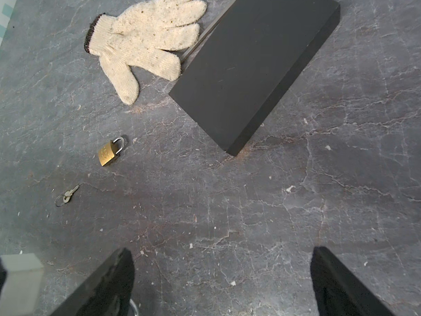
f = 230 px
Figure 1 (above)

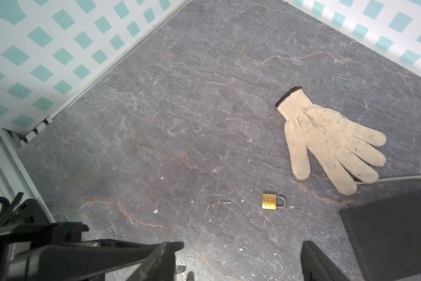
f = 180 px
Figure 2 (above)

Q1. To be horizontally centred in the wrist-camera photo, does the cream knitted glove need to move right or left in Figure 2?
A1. left

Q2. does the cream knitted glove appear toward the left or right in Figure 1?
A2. left

